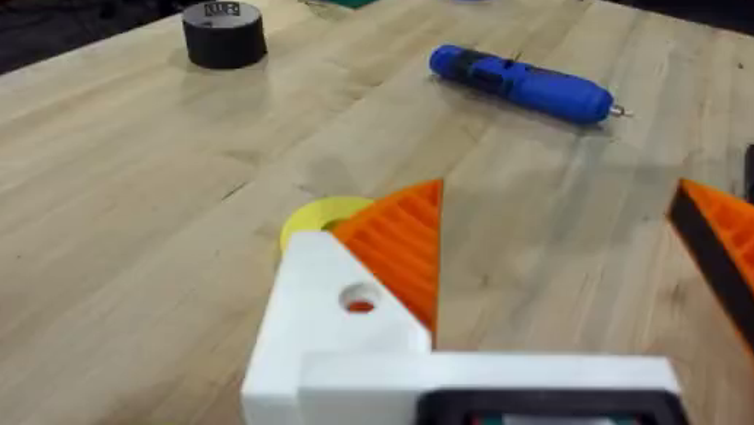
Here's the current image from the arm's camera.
Let's figure out how wide the black tape roll is. Give it in metres. Round it.
0.08 m
